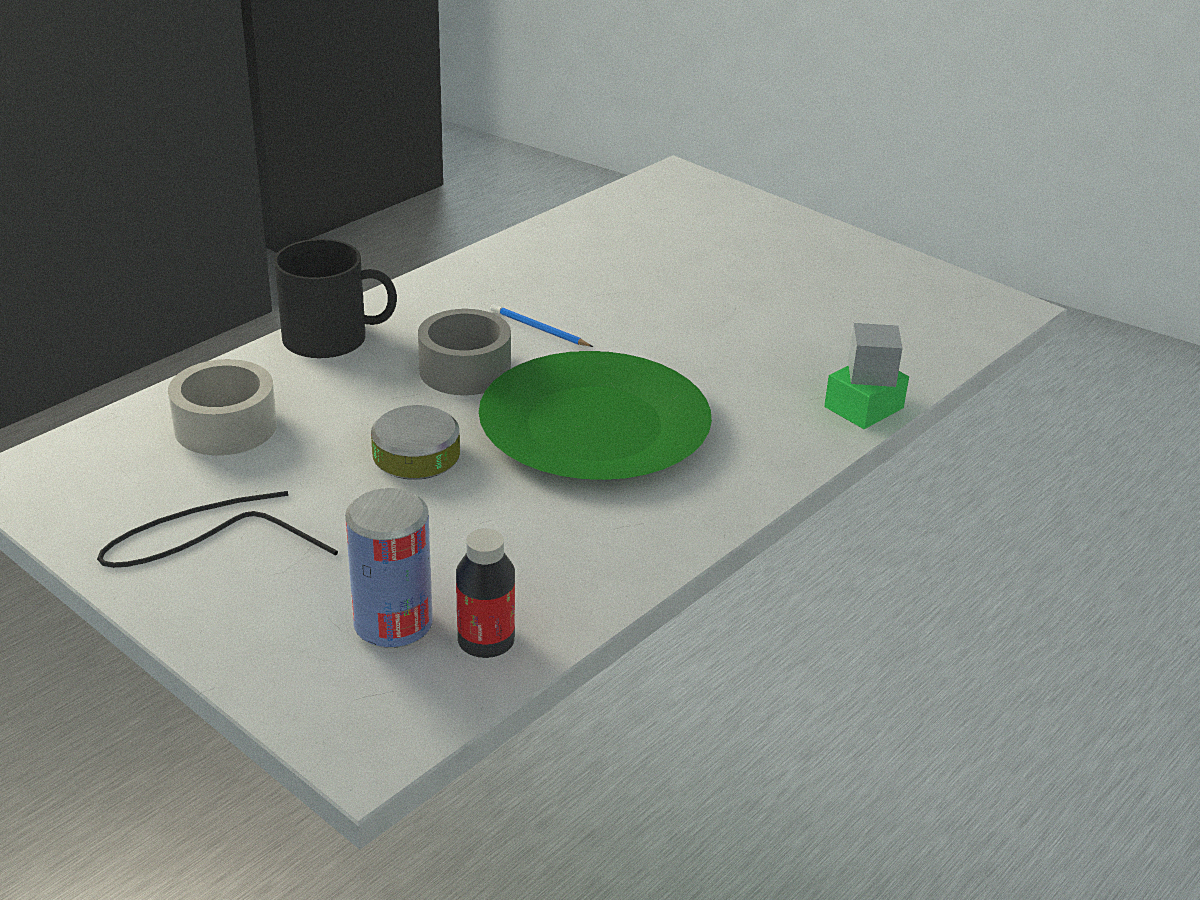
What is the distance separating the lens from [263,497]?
4.616 feet

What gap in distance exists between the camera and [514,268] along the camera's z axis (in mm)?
1800

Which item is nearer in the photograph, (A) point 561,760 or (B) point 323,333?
(B) point 323,333

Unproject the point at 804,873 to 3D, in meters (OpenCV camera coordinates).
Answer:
(0.304, 0.630, 2.246)

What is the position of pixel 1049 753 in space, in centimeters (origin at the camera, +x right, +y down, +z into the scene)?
(73.4, 49.6, 246.5)

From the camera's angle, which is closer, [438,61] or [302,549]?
[302,549]

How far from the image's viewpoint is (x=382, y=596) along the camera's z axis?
121.2cm

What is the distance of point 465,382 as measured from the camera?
5.115ft

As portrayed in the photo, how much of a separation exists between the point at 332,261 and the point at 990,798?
4.560 feet

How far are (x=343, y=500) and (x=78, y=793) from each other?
3.854 feet

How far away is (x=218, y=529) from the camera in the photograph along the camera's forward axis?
53.74 inches

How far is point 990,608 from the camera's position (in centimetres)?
275.9

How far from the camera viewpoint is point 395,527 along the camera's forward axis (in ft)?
3.89

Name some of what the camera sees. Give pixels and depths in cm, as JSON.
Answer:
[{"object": "can", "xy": [389, 567], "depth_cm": 119.5}, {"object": "plate", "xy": [595, 415], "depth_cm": 153.8}]

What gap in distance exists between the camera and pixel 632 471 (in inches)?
56.71

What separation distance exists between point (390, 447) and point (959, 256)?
8.752 ft

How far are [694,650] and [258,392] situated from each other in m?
1.33

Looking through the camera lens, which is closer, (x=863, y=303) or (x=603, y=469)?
(x=603, y=469)
